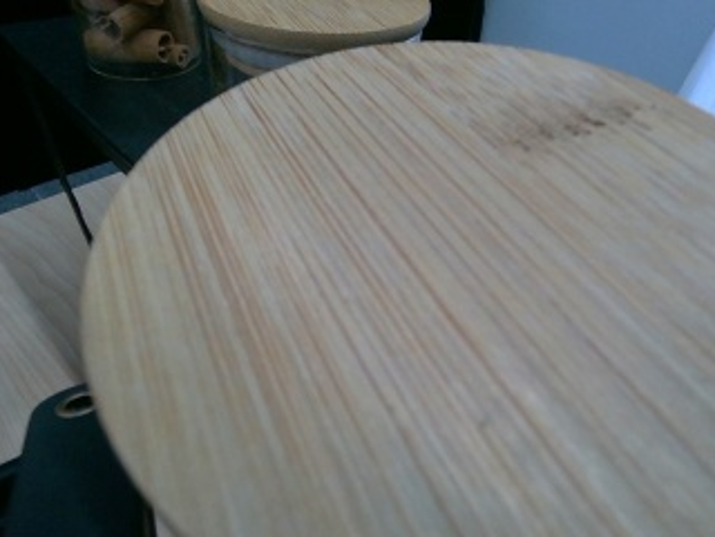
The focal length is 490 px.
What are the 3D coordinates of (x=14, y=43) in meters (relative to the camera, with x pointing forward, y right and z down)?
(0.305, -0.208, -0.136)

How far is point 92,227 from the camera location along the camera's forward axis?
49.8cm

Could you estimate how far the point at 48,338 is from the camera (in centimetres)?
40.0

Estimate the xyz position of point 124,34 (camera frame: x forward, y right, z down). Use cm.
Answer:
(26.4, -12.4, -12.4)

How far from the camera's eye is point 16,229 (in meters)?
0.49

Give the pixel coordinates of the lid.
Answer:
(492, 303)

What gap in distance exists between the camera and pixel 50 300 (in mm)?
428

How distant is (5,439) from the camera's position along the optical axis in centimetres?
33.9

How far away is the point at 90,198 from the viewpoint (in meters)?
0.53

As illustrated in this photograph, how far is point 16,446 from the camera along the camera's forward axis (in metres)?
0.34

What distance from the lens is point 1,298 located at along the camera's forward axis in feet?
1.40
